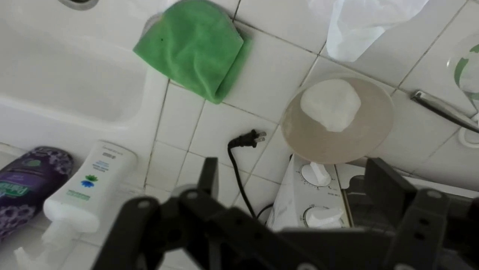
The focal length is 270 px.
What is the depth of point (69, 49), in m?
0.564
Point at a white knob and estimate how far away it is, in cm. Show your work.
Pixel: (315, 173)
Opposite edges: (307, 180), (325, 169)
Apparent size = sqrt((325 - 307)^2 + (180 - 169)^2) = 21 px
True size: about 2.8 cm
Distance = focal length * true size / apparent size = 270 * 2.8 / 21 = 36.0 cm
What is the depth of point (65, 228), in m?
0.349
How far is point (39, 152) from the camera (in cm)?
46.7
